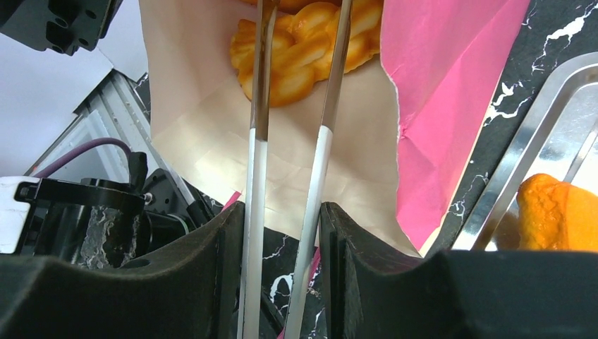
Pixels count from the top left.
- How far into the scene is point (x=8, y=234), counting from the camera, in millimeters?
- I'd say 185 millimeters.
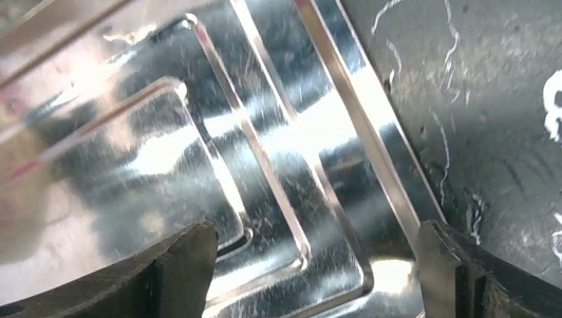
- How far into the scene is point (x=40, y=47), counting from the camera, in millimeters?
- I'd say 256 millimeters.
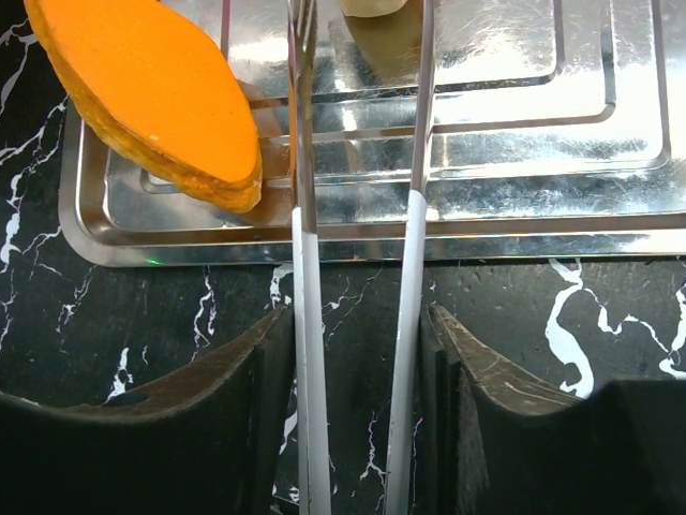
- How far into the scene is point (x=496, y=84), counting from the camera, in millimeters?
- I'd say 220 millimeters.
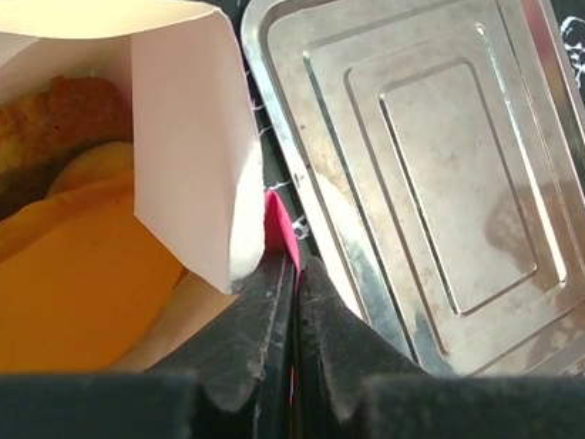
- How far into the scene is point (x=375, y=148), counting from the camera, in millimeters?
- I'd say 425 millimeters.
